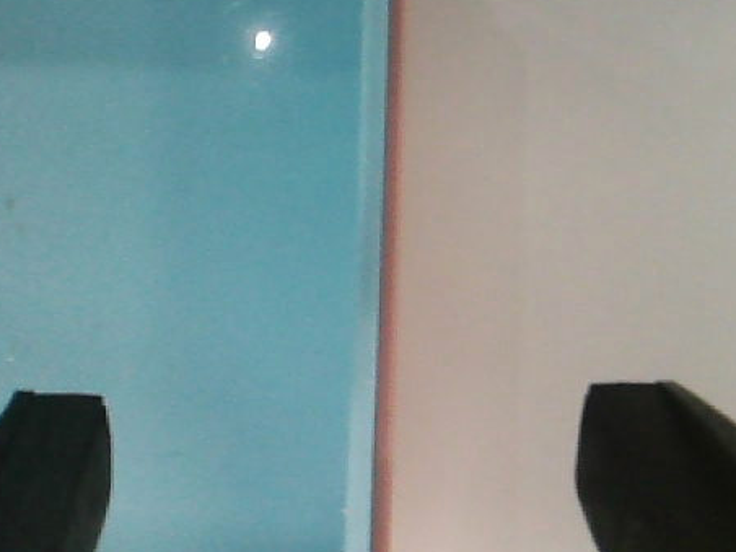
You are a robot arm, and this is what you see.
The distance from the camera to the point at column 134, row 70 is 27.4cm.
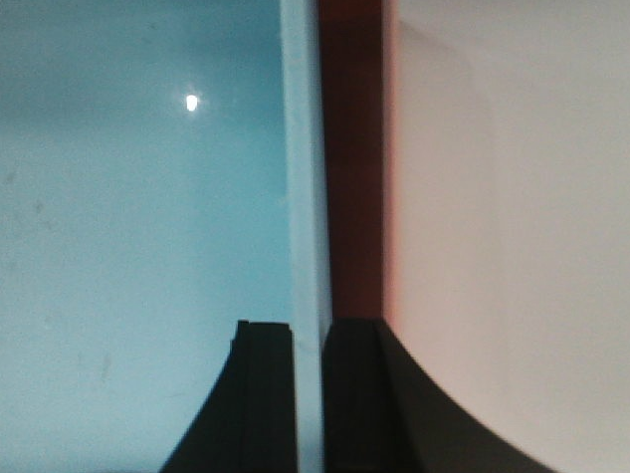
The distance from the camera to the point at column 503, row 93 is 21.8cm.
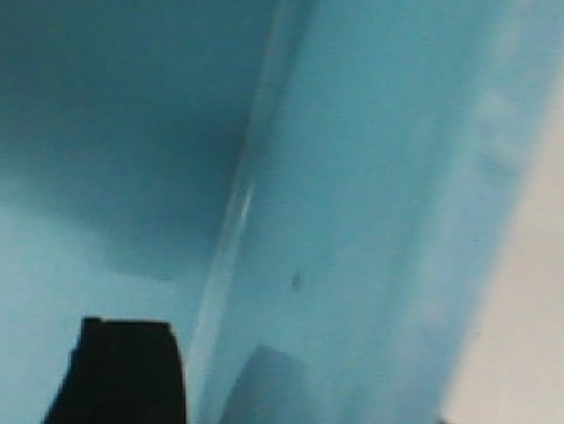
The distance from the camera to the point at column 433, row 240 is 10.8cm.
